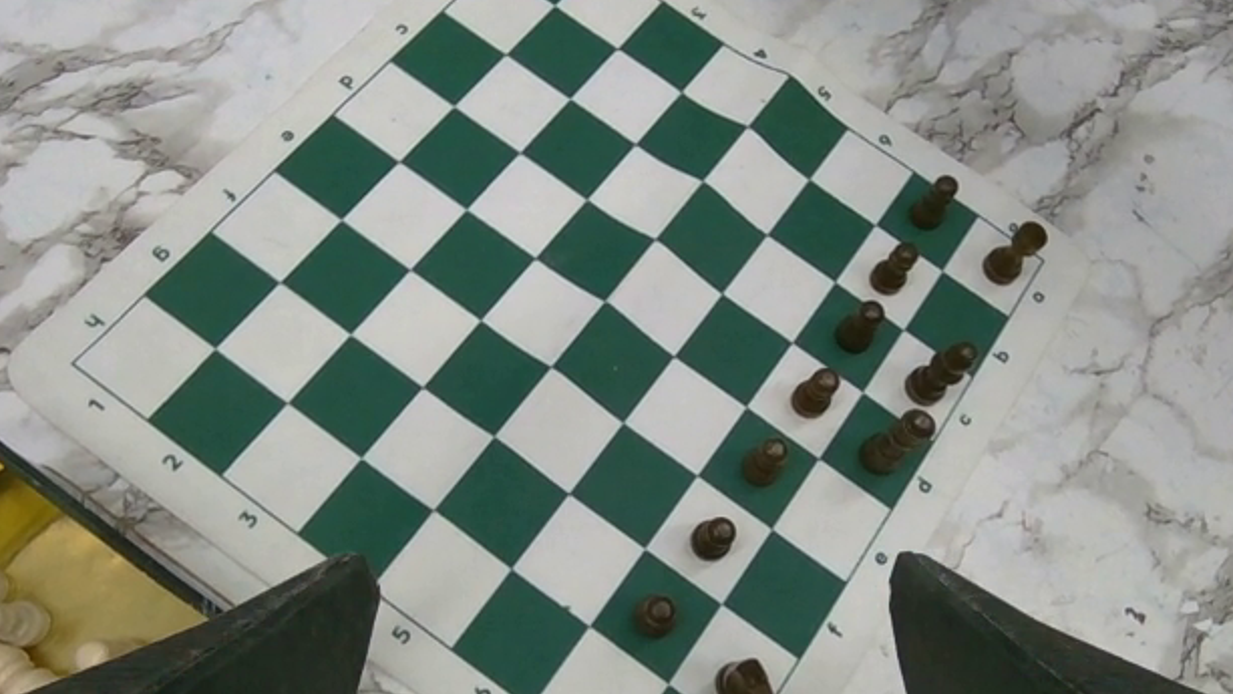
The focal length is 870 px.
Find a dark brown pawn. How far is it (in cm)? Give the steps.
Position in the image: (1004, 262)
Edge pixels: (989, 279), (1040, 228)
Apparent size = √((1040 − 989)² + (279 − 228)²) = 72 px
True size ≈ 3.2 cm
Depth = focal length × true size / apparent size = 870 × 3.2 / 72 = 38.7 cm
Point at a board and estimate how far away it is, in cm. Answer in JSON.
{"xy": [441, 351], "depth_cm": 35.5}
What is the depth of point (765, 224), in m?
0.392
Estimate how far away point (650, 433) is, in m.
0.357
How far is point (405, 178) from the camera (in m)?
0.375
